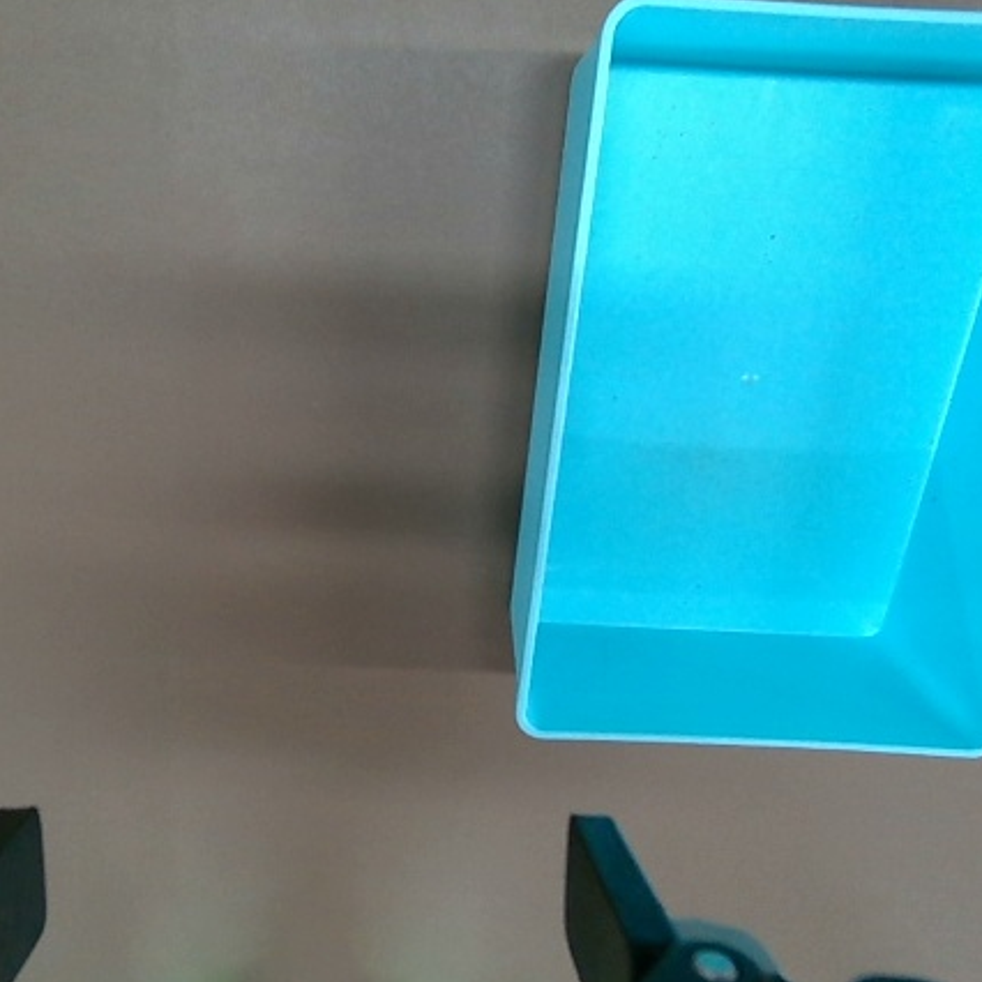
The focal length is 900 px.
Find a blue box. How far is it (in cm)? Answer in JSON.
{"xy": [819, 422], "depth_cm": 47.8}
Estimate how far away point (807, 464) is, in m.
0.49
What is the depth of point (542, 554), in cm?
40.8
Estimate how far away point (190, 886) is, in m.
0.60
